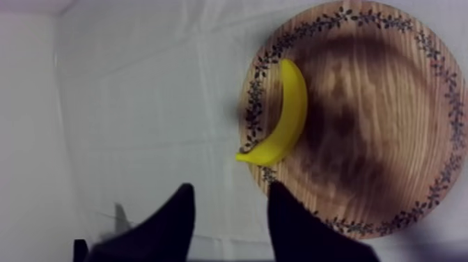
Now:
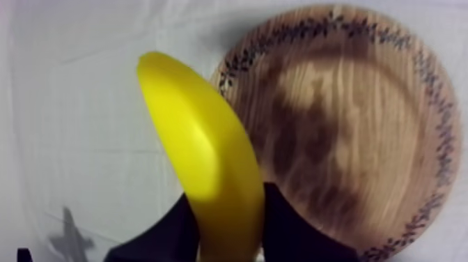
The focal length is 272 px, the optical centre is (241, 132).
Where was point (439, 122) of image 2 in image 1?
[446, 90]
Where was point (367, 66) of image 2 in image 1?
[377, 49]
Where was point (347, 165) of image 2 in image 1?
[370, 136]
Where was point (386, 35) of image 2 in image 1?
[389, 21]
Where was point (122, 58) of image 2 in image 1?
[167, 63]
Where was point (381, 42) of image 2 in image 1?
[386, 27]
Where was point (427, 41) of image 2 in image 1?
[428, 21]
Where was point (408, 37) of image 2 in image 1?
[409, 20]
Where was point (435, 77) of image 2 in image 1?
[437, 52]
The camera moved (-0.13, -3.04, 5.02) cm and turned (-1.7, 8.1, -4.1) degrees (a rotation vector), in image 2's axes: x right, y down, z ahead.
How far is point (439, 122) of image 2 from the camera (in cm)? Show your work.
Match in image 1: (446, 90)
Lens distortion: too large to triangulate
Estimated depth ≈ 23.1 cm
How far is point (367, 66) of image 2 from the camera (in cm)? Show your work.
Match in image 1: (377, 49)
Lens distortion: too large to triangulate
Estimated depth ≈ 25.3 cm
